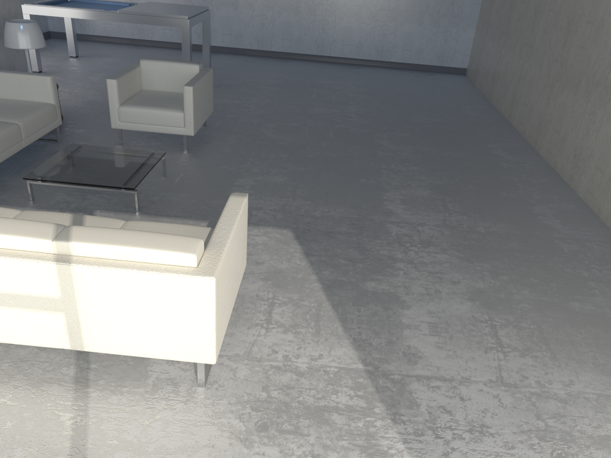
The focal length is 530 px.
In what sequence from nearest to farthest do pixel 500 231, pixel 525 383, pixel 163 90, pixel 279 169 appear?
pixel 525 383, pixel 500 231, pixel 279 169, pixel 163 90

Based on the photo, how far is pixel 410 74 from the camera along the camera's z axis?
855 centimetres

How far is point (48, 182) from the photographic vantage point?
3668 millimetres

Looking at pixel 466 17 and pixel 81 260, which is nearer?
pixel 81 260

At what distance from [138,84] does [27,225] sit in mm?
3244

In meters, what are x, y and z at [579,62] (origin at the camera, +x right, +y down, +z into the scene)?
(2.49, -1.52, 4.82)

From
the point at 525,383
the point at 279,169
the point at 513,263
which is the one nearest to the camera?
the point at 525,383

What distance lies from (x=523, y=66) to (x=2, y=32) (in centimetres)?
558

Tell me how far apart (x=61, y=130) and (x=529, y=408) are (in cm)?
462

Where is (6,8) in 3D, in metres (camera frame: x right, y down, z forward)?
(-2.89, -2.13, 5.11)

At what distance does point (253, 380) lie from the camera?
2372 mm

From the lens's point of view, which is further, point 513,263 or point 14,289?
point 513,263

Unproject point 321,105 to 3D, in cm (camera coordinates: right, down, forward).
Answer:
(19, -151, 650)

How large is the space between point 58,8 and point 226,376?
19.5 feet

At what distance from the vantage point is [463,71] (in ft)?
28.9

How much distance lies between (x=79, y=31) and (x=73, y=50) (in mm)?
1408

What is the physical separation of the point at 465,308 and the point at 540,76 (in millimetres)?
3773

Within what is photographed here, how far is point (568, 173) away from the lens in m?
4.80

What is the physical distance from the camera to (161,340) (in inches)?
85.8

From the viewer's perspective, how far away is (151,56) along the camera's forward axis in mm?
8311

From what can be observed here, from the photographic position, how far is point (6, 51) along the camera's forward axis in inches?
204

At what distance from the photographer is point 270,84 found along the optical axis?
23.8 ft

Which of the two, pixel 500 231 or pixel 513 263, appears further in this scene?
pixel 500 231
